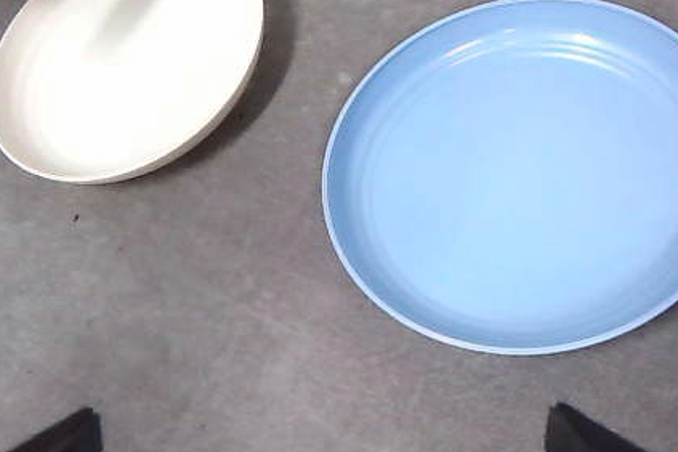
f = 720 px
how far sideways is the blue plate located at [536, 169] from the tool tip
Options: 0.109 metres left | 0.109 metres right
0.109 metres right
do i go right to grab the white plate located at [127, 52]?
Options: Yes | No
No
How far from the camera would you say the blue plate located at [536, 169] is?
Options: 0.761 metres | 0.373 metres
0.373 metres
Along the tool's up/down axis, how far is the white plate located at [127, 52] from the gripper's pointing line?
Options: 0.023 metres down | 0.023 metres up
0.023 metres up
